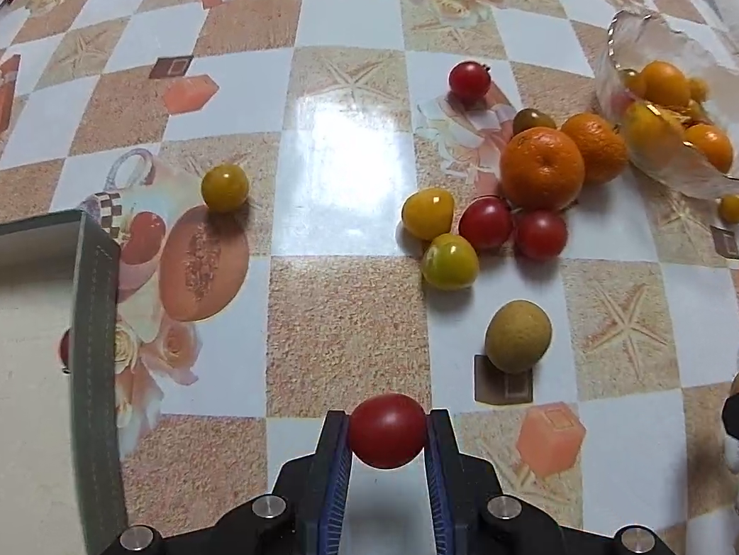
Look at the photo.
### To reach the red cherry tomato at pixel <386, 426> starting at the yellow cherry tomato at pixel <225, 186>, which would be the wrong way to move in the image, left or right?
left

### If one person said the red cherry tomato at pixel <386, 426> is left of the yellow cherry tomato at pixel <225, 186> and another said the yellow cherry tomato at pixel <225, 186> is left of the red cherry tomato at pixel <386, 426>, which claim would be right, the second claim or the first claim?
the second claim

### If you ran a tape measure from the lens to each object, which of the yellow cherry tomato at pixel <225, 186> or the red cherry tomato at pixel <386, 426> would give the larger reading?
the yellow cherry tomato

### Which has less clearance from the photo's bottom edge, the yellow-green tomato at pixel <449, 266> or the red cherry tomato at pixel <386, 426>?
the red cherry tomato

